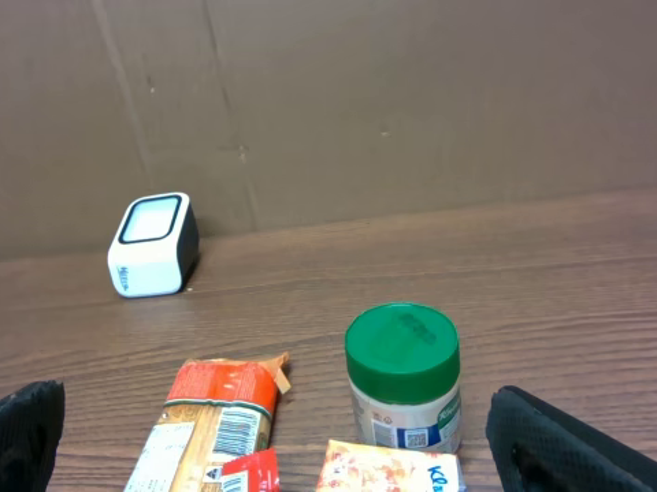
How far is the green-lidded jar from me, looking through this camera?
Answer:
Roughly 0.262 metres.
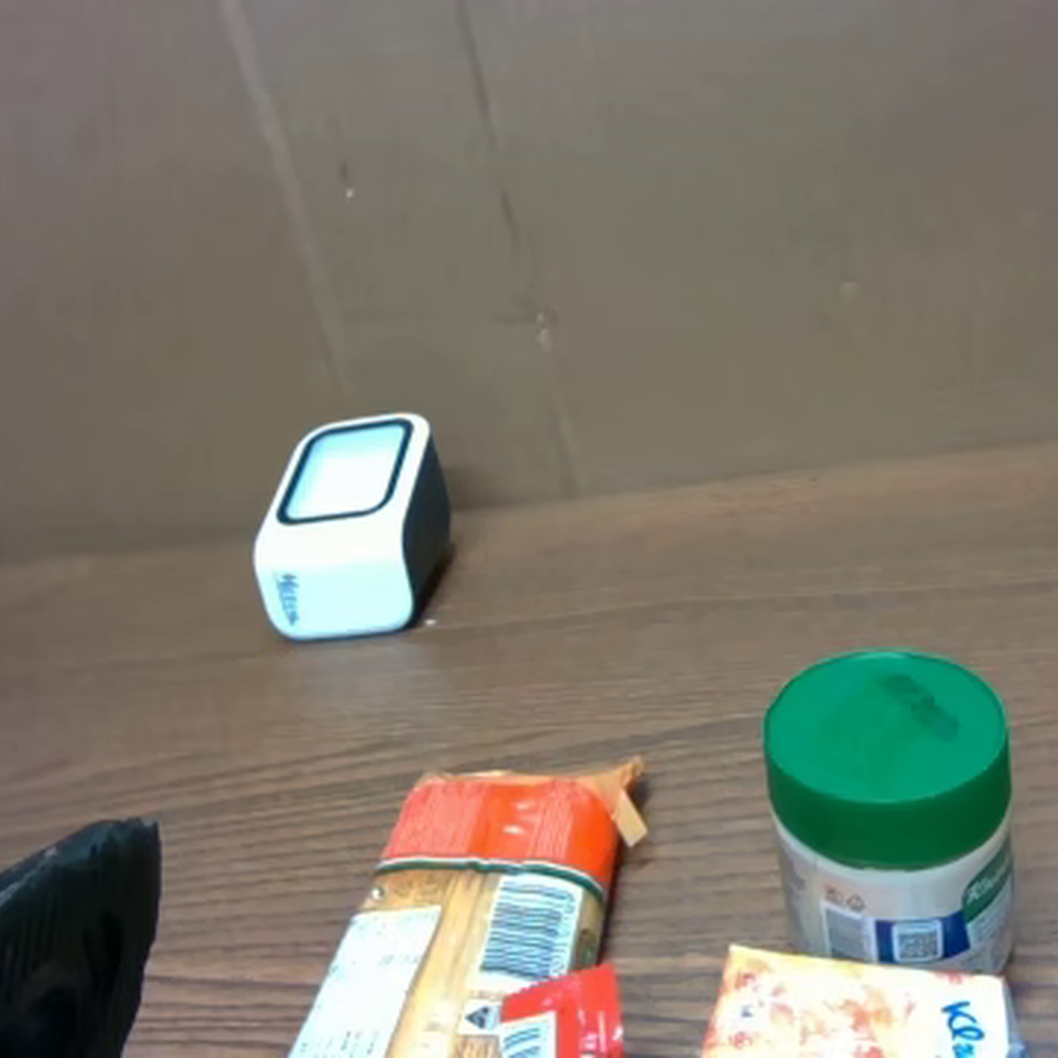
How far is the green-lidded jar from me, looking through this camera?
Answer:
Roughly 0.262 metres.
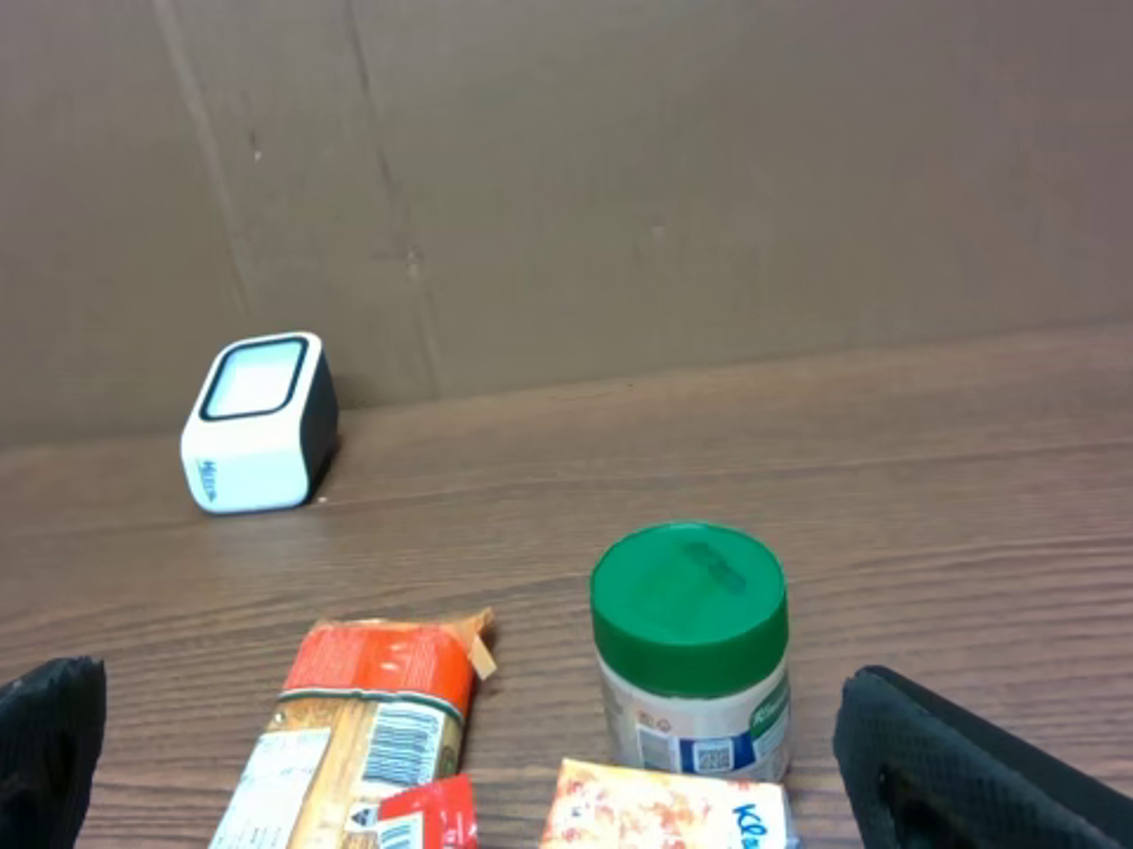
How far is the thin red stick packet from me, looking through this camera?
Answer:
Roughly 0.258 metres.
